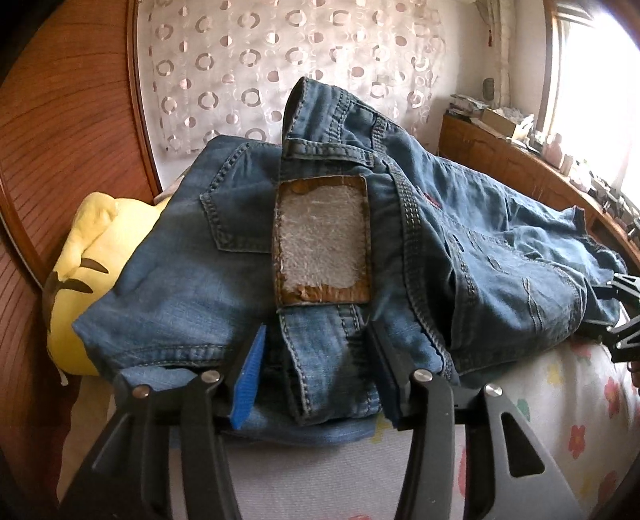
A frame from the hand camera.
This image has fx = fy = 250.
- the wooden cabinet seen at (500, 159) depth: 123.8 centimetres
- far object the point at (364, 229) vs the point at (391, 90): the point at (391, 90)
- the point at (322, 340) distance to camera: 10.4 centimetres
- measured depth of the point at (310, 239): 12.6 centimetres
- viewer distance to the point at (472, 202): 22.3 centimetres
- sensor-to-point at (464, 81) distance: 145.6 centimetres
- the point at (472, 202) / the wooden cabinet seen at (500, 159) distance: 159.2 centimetres
